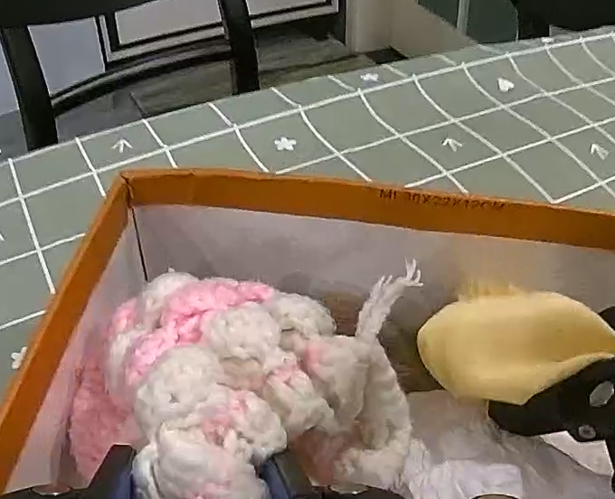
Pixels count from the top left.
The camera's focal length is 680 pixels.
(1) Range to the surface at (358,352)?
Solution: The z-distance from the camera to the surface at (358,352) is 15.0 centimetres.
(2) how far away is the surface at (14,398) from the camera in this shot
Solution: The picture puts the surface at (14,398) at a depth of 14.5 centimetres.
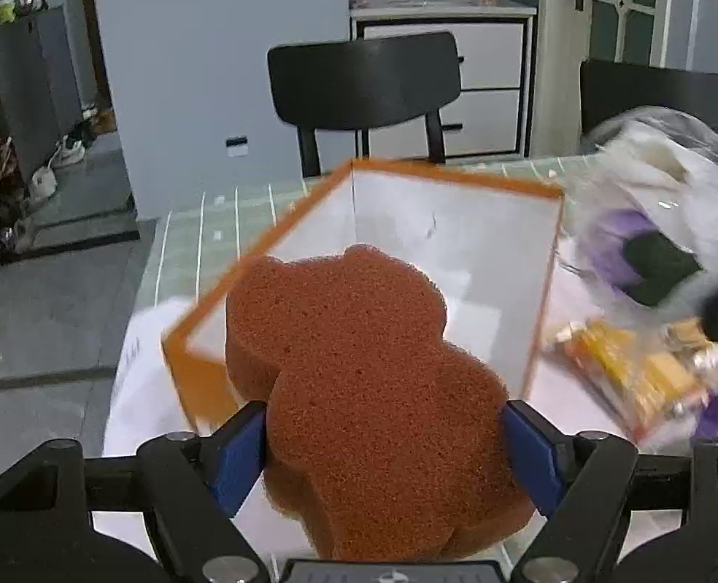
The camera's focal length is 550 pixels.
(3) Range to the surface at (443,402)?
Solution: The z-distance from the camera to the surface at (443,402) is 13.7 centimetres.
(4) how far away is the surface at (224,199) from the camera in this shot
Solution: The picture puts the surface at (224,199) at a depth of 71.3 centimetres.
